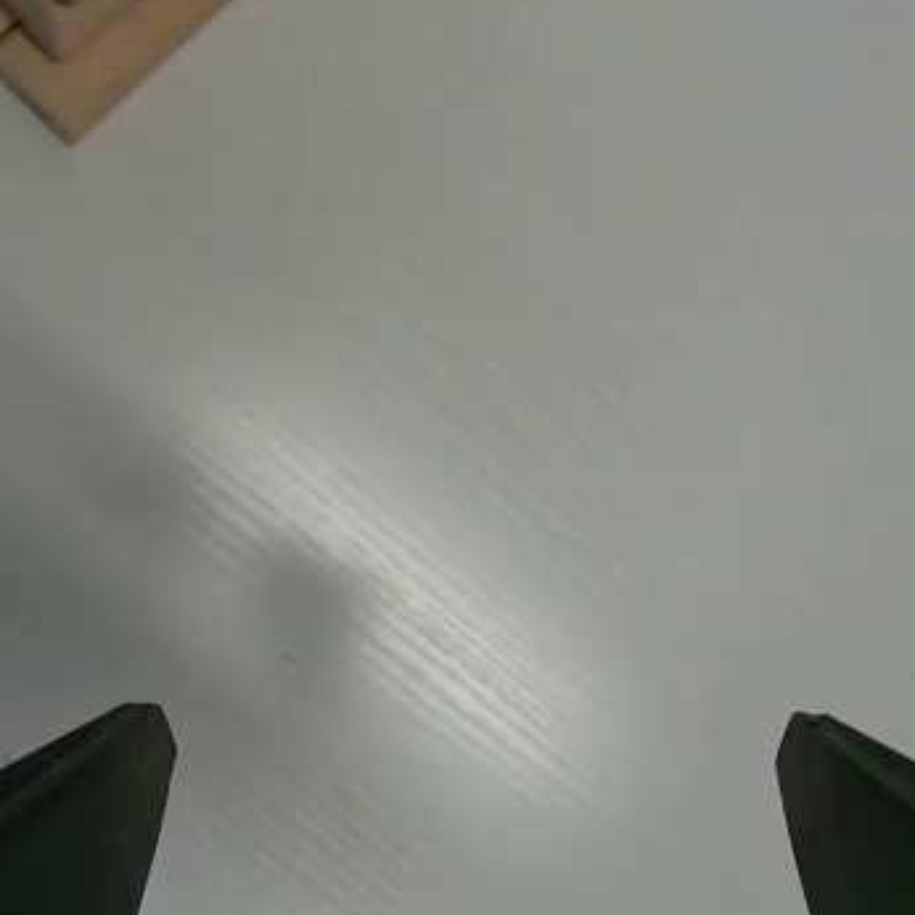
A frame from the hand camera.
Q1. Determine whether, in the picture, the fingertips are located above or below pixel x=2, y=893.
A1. above

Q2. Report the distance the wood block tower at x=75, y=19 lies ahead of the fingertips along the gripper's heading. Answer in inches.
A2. 7

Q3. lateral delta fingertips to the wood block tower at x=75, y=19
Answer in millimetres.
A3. left 91

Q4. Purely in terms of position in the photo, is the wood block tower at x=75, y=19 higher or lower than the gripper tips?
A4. higher

